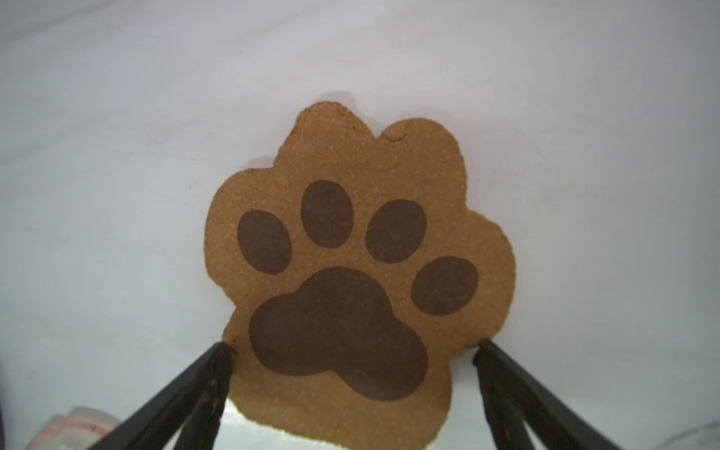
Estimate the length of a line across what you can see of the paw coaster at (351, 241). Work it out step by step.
Physical span ≈ 11.6 cm
Opposite edges: (204, 250), (509, 306)
Apparent span = √((509 − 204)² + (306 − 250)²) = 310 px
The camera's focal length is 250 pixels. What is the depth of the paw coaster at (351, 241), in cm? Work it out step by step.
Distance from the camera = focal length × physical span ÷ apparent span = 250 × 11.6 ÷ 310 = 9.4 cm
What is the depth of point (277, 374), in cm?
9.6
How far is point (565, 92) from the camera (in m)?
0.10
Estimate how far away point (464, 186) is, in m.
0.09
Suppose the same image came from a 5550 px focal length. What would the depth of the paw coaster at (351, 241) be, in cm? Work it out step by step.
Distance from the camera = focal length × physical span ÷ apparent span = 5550 × 11.6 ÷ 310 = 207.7 cm
